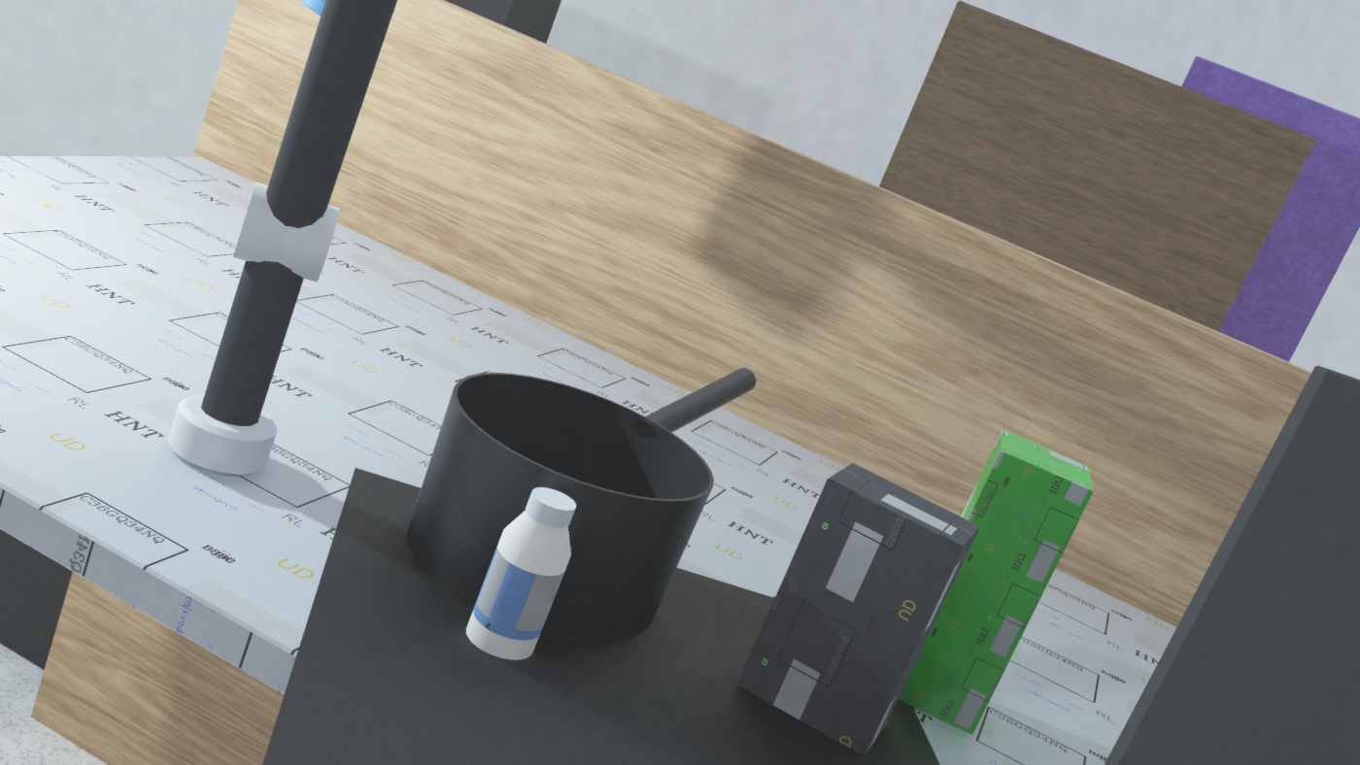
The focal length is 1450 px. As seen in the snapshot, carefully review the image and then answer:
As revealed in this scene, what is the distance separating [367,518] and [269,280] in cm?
18.7

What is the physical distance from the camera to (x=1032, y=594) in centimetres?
106.5

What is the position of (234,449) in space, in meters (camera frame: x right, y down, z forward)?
(-0.316, 0.048, 1.026)

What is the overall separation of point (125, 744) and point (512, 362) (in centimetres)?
94.5

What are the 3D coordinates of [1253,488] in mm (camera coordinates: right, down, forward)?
(275, 51, 694)

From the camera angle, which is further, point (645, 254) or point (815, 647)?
point (645, 254)

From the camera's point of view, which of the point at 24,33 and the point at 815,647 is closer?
the point at 815,647

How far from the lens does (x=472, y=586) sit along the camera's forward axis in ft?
3.232

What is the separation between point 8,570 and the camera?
2.187 metres

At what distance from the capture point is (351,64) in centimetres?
92.4

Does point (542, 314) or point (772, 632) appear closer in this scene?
point (772, 632)

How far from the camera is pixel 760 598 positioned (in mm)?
1189

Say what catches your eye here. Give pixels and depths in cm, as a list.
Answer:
- bottle (524, 578): 92.1 cm
- pot (602, 523): 96.5 cm

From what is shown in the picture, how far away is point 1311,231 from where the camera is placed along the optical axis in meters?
3.329

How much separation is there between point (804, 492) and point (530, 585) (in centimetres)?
61.5

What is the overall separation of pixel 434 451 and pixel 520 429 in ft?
0.385

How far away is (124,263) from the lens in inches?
54.00

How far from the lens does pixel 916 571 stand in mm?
967
